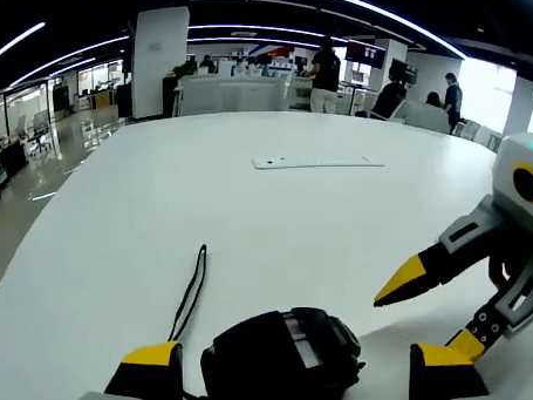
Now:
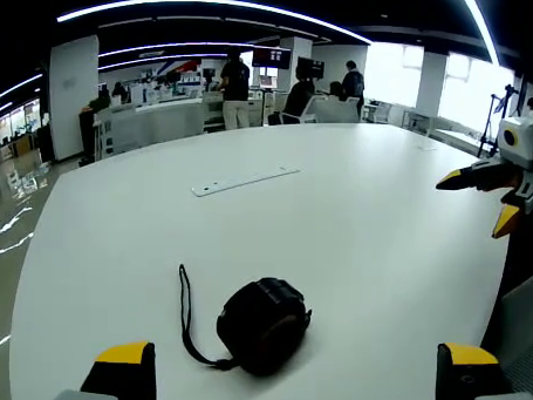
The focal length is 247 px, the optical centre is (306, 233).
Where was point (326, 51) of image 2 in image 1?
[419, 58]
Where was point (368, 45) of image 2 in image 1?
[462, 59]
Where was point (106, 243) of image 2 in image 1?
[132, 199]
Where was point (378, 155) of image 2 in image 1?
[469, 170]
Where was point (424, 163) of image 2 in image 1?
hidden
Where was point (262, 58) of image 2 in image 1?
[356, 52]
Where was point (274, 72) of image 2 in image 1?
[367, 69]
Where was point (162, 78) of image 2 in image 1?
[253, 58]
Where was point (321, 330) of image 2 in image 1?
[367, 392]
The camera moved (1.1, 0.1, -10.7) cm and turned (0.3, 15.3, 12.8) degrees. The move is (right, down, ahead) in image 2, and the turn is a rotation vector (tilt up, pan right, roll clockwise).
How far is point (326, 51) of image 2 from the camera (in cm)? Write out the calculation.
In image 1: (419, 58)
Lens distortion: too large to triangulate
Depth by eye ≈ 586.2 cm
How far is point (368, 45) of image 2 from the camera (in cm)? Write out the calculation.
In image 1: (462, 59)
Lens distortion: too large to triangulate
Depth by eye ≈ 501.0 cm
